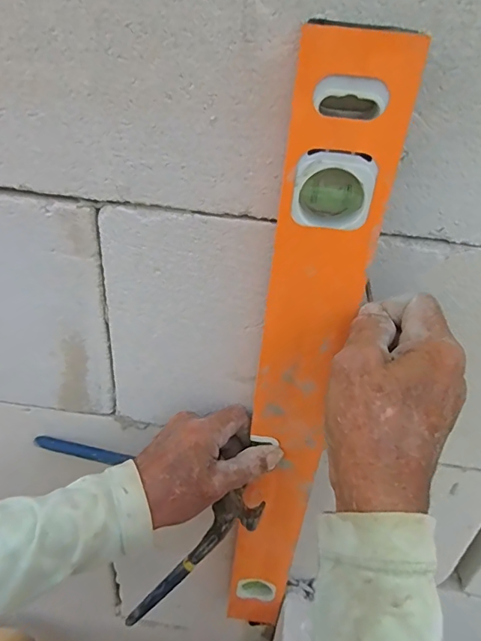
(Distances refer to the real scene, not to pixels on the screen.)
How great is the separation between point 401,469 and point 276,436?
16.1 cm

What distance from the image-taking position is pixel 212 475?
13.32 inches

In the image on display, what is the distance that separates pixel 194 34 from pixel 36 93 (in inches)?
3.84

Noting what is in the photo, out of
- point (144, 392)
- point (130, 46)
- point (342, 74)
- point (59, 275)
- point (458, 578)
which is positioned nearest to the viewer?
point (342, 74)

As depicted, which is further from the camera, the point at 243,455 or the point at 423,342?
the point at 243,455

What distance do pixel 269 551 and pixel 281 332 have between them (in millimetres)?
268

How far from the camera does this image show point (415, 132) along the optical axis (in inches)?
9.86

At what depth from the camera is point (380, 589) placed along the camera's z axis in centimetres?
18.8

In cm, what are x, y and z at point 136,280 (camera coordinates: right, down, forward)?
(-7.3, -2.8, 32.5)

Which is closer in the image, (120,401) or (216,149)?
(216,149)

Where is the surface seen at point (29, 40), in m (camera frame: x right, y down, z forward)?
(-0.112, -0.149, 0.245)

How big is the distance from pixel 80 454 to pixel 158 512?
12.2 centimetres

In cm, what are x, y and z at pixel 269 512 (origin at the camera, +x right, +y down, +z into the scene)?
(2.6, 17.6, 42.2)

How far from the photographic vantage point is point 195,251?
12.04 inches

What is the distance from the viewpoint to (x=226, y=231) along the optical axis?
0.972 feet

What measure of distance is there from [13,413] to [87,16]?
13.08 inches

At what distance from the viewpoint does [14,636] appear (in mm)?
641

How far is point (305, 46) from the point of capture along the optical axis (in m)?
0.209

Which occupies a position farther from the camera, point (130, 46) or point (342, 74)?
point (130, 46)

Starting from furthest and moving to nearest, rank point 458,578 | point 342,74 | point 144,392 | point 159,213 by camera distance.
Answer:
point 458,578
point 144,392
point 159,213
point 342,74

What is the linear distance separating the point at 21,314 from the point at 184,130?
7.71 inches

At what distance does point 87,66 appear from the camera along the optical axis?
9.87 inches

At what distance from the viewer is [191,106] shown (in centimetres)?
25.6
